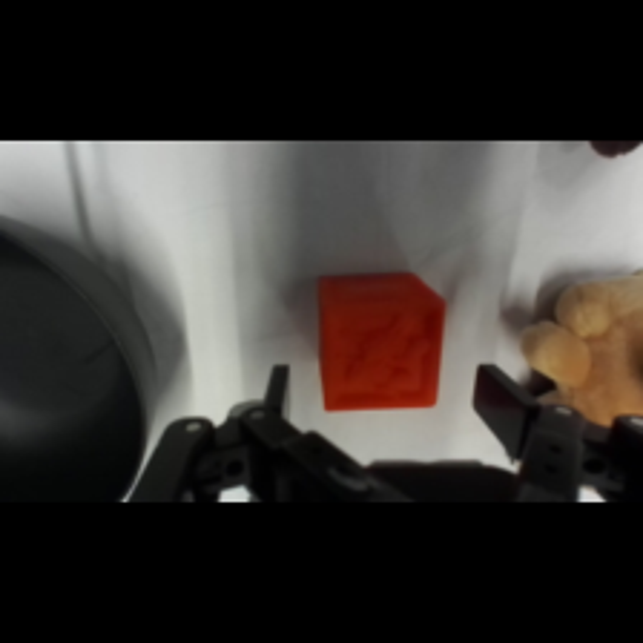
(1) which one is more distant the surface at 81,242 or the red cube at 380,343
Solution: surface at 81,242
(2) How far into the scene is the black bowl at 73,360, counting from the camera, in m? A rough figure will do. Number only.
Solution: 0.21
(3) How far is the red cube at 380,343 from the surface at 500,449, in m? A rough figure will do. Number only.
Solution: 0.15
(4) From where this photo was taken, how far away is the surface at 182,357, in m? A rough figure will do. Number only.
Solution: 0.21
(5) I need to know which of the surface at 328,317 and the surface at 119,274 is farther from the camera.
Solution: surface at 119,274
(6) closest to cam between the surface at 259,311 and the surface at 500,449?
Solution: surface at 259,311
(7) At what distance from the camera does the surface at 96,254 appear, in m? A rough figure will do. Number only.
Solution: 0.19
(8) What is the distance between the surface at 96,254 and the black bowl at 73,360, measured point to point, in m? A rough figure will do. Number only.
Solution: 0.07
